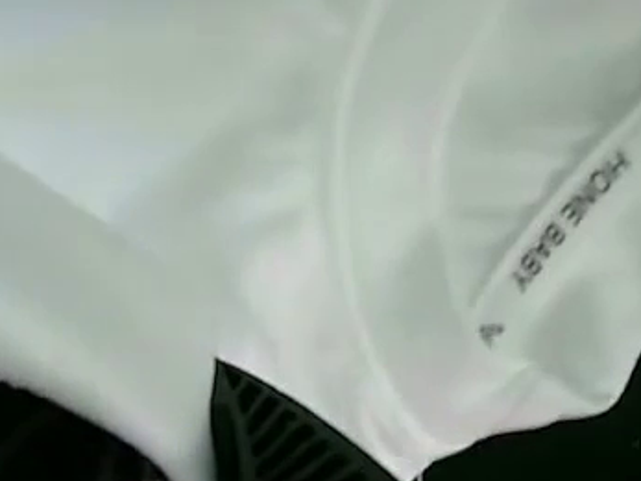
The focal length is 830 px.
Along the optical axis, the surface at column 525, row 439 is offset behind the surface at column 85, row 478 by seven centimetres.
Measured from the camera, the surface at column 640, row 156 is fifteen centimetres away.
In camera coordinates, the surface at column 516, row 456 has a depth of eighteen centimetres.
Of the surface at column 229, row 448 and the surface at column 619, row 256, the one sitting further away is the surface at column 619, row 256.
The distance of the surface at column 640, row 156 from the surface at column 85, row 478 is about eleven centimetres.
